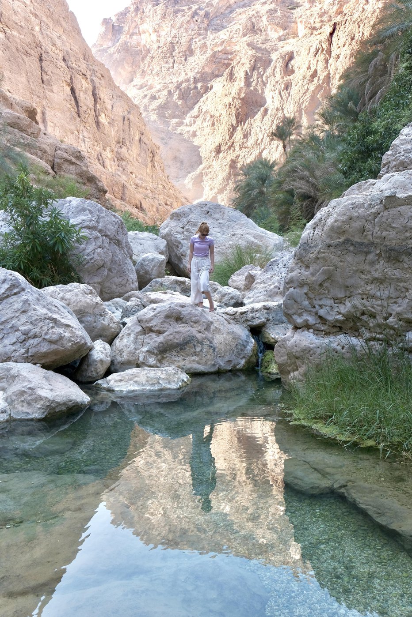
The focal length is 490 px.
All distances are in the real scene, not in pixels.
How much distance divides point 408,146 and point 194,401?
3398 millimetres

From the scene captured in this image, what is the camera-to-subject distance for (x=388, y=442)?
362 cm

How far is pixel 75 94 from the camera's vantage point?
123ft

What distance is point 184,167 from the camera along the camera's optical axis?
2670 inches

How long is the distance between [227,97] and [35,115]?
42722 millimetres

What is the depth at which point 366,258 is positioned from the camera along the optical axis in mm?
4492

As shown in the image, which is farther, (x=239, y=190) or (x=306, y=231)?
(x=239, y=190)

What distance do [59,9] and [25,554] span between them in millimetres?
46380

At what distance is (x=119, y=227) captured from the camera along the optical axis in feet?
34.8

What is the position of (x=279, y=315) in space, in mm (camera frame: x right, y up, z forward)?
(1140, -107, 7684)

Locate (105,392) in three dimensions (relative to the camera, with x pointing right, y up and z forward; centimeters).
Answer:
(-119, -99, 585)

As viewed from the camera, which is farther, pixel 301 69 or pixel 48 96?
pixel 301 69

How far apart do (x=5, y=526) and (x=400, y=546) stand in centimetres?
208

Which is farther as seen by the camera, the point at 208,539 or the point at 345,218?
the point at 345,218

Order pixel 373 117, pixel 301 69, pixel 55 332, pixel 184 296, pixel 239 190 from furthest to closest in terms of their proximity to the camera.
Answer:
pixel 301 69 → pixel 239 190 → pixel 373 117 → pixel 184 296 → pixel 55 332

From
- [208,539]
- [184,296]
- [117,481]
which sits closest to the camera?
[208,539]

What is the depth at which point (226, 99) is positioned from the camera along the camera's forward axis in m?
63.6

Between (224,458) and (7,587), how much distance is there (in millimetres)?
1770

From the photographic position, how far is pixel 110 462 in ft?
12.0

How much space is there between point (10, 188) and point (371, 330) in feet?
23.2

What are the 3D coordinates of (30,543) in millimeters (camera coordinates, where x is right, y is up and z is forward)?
(-901, -1207, 2527)

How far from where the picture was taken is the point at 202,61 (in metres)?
73.4

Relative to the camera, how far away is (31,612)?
6.59 feet
